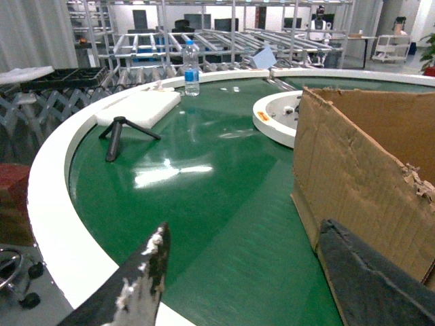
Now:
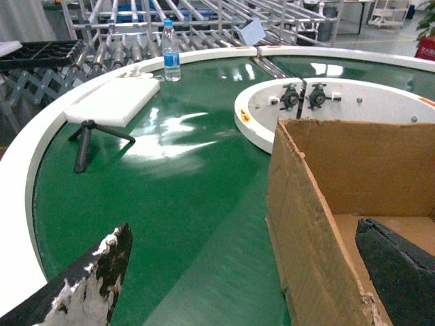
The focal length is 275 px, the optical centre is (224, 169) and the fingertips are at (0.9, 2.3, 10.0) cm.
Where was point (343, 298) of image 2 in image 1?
[382, 187]
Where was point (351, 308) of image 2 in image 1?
[393, 187]
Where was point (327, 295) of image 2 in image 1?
[366, 201]
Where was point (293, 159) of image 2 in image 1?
[322, 111]
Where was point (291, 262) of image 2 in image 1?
[324, 206]
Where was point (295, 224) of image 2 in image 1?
[326, 167]
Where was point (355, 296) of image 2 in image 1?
[396, 174]
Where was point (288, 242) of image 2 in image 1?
[319, 191]
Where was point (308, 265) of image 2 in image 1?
[343, 192]
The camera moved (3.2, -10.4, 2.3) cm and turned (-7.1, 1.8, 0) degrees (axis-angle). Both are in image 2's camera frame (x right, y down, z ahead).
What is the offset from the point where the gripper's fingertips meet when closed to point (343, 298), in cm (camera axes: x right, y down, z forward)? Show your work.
Same point in image 1: (382, 187)
Lens distortion: small
Without the rotation = (382, 187) rotated by (7.1, -1.8, 0) degrees = (371, 153)
Parallax in y = 153 - 298 = -145 px
Pixels from centre = 153 - 169 = -16 px
Depth = (focal length * move down - pixels from centre * move ahead) / parallax = (275 * (-10.4) - (-16) * 2.3) / (-145) = (-2860 - (-36.8)) / (-145) = -2823.2 / (-145) = 19.5 cm
Right of the camera ~ 8.5 cm
Down from the camera ~ 9.3 cm
Offset = (right, down, depth) - fingertips = (8.5, 9.3, 19.5) - (0.9, 2.3, 10.0) = (7.6, 7.0, 9.5) cm
Would the fingertips close on that exact spot? no
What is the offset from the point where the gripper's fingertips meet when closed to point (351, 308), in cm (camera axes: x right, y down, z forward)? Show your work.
Same point in image 1: (393, 187)
Lens distortion: small
Without the rotation = (393, 187) rotated by (7.1, -1.8, 0) degrees = (381, 153)
Parallax in y = 153 - 308 = -155 px
Pixels from centre = 153 - 169 = -16 px
Depth = (focal length * move down - pixels from centre * move ahead) / parallax = (275 * (-10.4) - (-16) * 2.3) / (-155) = (-2860 - (-36.8)) / (-155) = -2823.2 / (-155) = 18.2 cm
Right of the camera ~ 8.6 cm
Down from the camera ~ 9.3 cm
Offset = (right, down, depth) - fingertips = (8.6, 9.3, 18.2) - (0.9, 2.3, 10.0) = (7.7, 7.0, 8.2) cm
Would the fingertips close on that exact spot? no
